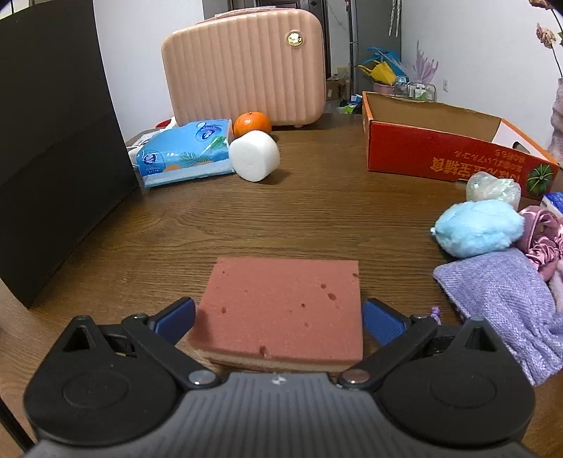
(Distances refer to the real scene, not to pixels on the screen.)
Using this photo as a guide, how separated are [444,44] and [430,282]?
202.8 centimetres

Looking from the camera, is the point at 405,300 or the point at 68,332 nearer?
the point at 68,332

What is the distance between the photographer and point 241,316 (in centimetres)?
14.2

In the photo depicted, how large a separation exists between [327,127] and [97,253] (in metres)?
0.444

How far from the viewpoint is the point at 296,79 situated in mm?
403

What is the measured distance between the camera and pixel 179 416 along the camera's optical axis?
4.3 cm

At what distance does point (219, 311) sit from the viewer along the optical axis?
146 millimetres

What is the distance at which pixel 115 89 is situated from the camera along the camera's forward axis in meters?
2.313

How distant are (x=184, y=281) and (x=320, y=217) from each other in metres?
0.143

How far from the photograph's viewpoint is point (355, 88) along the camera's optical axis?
2596mm

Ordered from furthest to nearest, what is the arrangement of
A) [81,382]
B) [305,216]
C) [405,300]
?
1. [305,216]
2. [405,300]
3. [81,382]

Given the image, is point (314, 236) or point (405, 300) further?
point (314, 236)

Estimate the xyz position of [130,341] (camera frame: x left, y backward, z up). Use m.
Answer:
(0.054, -0.079, -0.038)

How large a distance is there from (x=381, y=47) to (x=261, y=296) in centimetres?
309.2

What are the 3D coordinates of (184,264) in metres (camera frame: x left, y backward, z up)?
(0.088, -0.228, -0.026)

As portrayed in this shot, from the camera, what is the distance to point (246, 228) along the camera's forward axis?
0.850 feet

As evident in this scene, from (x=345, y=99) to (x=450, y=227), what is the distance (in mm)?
3864

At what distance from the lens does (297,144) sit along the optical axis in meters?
0.416

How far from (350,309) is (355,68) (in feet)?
9.915

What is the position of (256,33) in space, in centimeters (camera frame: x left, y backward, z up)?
(4.1, -35.0, 34.3)

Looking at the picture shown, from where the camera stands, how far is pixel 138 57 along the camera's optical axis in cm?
206.1

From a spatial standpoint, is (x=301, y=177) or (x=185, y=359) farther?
(x=301, y=177)

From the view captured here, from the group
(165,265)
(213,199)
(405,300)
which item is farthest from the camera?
(213,199)
